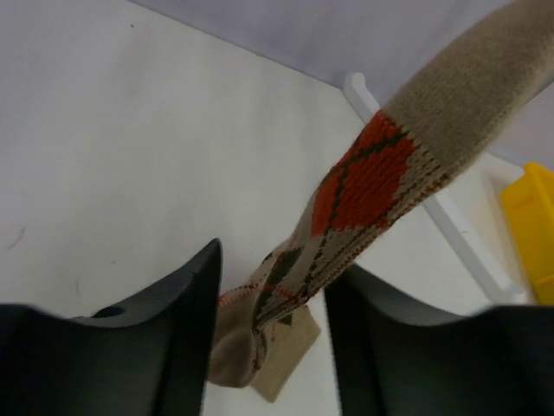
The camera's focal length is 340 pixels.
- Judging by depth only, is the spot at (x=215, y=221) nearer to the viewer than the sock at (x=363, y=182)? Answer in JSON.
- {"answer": false}
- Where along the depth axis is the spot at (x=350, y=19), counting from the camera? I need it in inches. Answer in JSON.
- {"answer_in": 17.8}
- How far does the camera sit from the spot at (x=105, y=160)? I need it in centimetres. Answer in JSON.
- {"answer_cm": 28.7}
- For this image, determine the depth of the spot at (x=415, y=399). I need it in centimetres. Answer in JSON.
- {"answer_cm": 5.8}
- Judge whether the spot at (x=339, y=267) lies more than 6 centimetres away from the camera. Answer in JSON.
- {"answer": true}
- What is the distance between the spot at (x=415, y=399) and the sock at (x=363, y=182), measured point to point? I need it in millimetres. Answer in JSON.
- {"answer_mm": 49}
